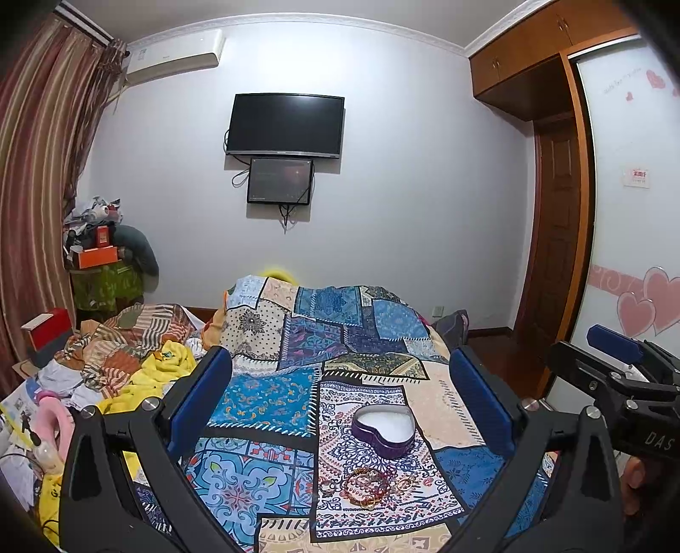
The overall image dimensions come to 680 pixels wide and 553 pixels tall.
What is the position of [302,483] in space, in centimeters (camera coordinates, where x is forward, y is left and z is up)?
(25.4, 4.9, -26.9)

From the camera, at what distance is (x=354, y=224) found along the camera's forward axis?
170.4cm

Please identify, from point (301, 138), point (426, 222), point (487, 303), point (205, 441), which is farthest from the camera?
point (487, 303)

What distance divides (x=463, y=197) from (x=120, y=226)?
7.936ft

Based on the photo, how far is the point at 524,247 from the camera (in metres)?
1.923

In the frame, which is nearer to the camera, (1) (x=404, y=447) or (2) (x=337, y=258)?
(1) (x=404, y=447)

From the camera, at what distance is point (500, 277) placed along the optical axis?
1963 millimetres

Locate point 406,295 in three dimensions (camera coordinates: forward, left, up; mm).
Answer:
(1879, -483, -155)

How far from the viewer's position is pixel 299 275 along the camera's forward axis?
1.737 m

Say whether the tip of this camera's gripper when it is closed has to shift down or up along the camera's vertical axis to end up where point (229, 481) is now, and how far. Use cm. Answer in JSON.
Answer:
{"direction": "down", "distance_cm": 22.4}

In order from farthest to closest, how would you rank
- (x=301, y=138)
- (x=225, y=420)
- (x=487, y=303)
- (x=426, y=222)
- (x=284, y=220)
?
1. (x=487, y=303)
2. (x=426, y=222)
3. (x=284, y=220)
4. (x=301, y=138)
5. (x=225, y=420)

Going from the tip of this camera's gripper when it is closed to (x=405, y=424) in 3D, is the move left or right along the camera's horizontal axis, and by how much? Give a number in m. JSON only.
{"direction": "right", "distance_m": 0.102}

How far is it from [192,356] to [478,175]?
212.0cm

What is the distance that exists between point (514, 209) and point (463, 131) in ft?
2.633

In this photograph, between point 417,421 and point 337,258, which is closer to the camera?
point 417,421

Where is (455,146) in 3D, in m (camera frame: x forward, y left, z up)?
(1.663, -0.865, 0.960)

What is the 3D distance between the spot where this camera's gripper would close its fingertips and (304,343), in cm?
67.4

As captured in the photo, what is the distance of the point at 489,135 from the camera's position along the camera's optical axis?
65.83 inches

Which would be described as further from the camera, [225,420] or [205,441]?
[225,420]

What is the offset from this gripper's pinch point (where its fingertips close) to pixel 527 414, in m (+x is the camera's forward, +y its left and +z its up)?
(-0.072, -0.060, -0.010)

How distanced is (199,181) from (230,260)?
58.6cm

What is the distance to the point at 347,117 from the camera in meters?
1.531

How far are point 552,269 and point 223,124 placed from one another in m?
2.655

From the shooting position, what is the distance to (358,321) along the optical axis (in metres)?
0.966

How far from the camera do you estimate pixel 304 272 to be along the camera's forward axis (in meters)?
1.736

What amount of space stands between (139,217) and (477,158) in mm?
2597

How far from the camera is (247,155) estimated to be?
1.503 metres
